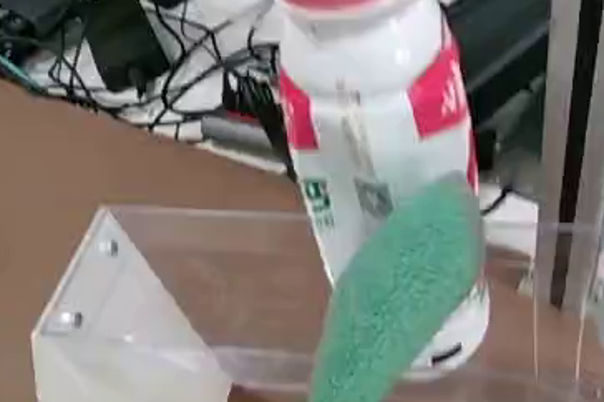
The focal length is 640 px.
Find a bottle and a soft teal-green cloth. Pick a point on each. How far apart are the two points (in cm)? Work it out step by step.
Bottle: pixel (372, 97), depth ~ 16.7 cm
Soft teal-green cloth: pixel (410, 276), depth ~ 14.8 cm
Offset in the image plane ~ 4.5 cm
Depth offset = 16.7 - 14.8 = 1.9 cm
Total distance = sqrt(offset in the image plane**2 + depth offset**2) = sqrt(4.5**2 + 1.9**2) = 4.9 cm
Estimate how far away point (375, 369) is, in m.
0.139
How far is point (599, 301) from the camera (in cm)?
26.8
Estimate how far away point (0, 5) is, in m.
0.853
